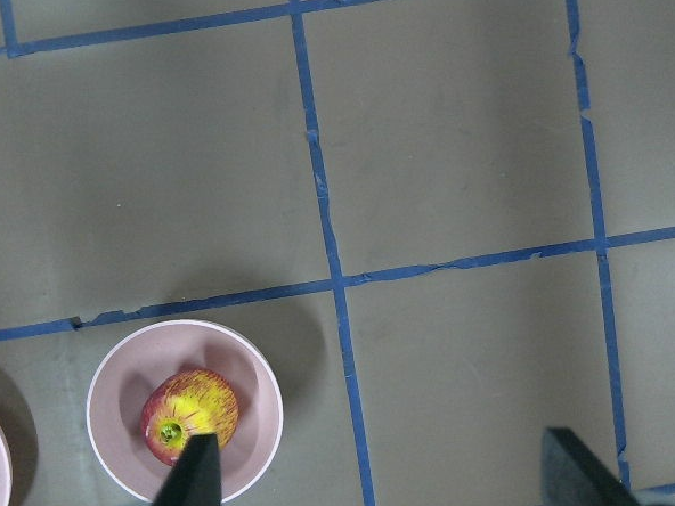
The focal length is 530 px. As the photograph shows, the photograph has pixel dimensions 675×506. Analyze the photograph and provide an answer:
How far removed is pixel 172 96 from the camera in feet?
1.48

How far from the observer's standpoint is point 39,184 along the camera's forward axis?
0.46 metres

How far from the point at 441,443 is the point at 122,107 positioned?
1.342ft

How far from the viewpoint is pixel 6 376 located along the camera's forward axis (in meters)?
0.47

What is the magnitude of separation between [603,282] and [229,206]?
13.35 inches

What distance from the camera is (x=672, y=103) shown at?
1.501 ft

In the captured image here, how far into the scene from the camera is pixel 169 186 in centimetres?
45.7

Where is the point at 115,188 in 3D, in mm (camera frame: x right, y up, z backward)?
(-192, 56, -456)

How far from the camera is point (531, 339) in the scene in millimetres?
473

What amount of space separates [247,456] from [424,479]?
16.3cm

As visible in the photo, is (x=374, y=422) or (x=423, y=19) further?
(x=374, y=422)

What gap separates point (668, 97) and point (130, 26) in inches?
18.48

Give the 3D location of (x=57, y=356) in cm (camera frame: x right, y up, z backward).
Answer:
(-24.8, -9.1, -46.9)

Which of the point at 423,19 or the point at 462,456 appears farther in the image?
the point at 462,456

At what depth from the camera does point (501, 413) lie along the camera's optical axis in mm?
478

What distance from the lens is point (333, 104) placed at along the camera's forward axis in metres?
0.45

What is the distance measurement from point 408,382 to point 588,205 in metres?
0.22

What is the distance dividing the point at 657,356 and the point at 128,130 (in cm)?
51.1

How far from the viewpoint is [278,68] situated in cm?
45.0

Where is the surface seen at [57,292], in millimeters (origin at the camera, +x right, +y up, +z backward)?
(-245, -34, -464)
